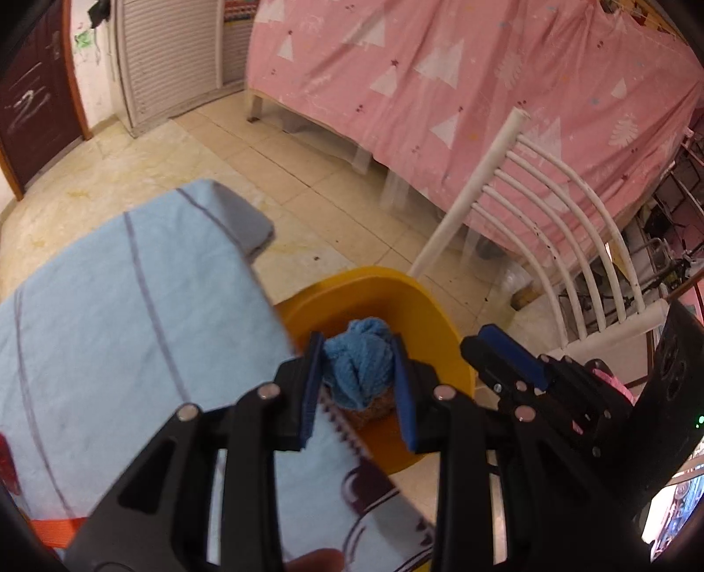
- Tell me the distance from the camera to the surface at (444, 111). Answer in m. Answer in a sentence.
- Seen from the camera, the surface at (444, 111) lies at a depth of 0.870 meters.
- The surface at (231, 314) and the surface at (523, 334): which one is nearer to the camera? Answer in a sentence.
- Depth-wise, of the surface at (231, 314) and the surface at (523, 334), the nearer is the surface at (231, 314).
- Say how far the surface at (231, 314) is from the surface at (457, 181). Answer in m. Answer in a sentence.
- distance from the surface at (231, 314) to the surface at (457, 181) is roughly 1.053 meters
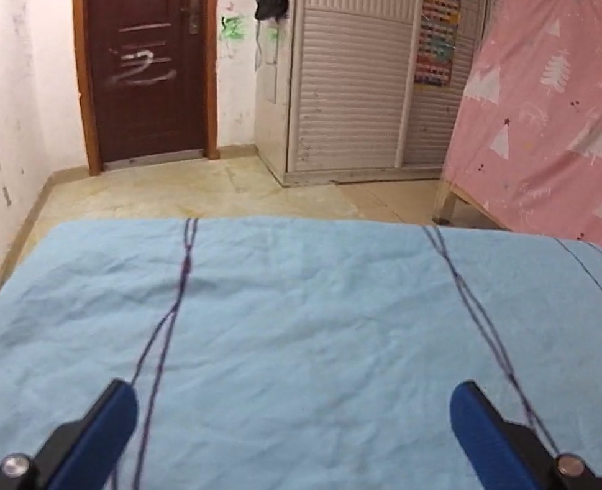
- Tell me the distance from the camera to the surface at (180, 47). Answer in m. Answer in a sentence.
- Seen from the camera, the surface at (180, 47) lies at a depth of 2.146 meters.
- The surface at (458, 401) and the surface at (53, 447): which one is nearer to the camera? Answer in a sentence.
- Depth-wise, of the surface at (458, 401) and the surface at (53, 447), the nearer is the surface at (53, 447).
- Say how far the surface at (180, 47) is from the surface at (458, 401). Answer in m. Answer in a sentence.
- distance from the surface at (180, 47) to the surface at (458, 401) is roughly 2.570 meters
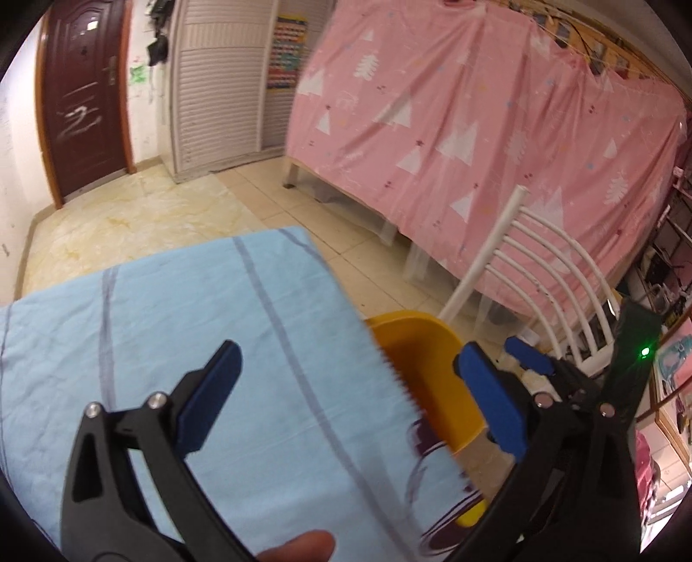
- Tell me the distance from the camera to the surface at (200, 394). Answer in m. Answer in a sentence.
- Seen from the camera, the surface at (200, 394) lies at a depth of 0.070 meters.
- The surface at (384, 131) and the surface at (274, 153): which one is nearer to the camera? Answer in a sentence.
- Depth-wise, of the surface at (384, 131) and the surface at (274, 153), the nearer is the surface at (384, 131).
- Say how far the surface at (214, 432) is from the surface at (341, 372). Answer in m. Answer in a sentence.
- distance from the surface at (214, 432) to the surface at (341, 372) is roughly 0.112 meters
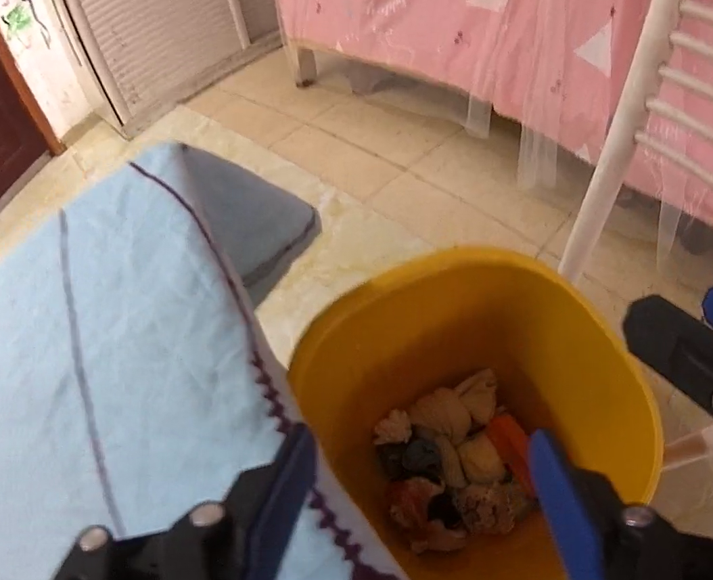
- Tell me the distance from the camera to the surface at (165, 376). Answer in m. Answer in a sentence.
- Seen from the camera, the surface at (165, 376) lies at a depth of 0.141 meters.
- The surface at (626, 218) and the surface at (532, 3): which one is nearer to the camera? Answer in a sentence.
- Depth-wise, of the surface at (626, 218) and the surface at (532, 3), the nearer is the surface at (532, 3).
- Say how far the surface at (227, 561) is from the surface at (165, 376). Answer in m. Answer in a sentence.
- distance from the surface at (227, 561) to the surface at (165, 376) is roughly 0.093 meters
